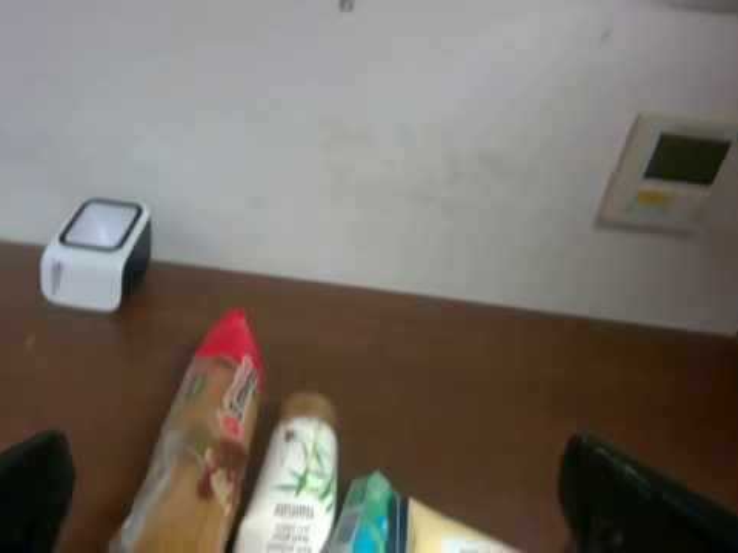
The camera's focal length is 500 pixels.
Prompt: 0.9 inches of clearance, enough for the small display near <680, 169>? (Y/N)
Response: N

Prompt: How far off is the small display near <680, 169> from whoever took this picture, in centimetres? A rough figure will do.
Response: 58 centimetres

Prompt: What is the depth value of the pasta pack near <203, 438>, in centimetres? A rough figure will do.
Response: 32 centimetres

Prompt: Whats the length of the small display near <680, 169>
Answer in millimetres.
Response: 82 millimetres

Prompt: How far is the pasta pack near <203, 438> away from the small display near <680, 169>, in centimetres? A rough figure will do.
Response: 61 centimetres

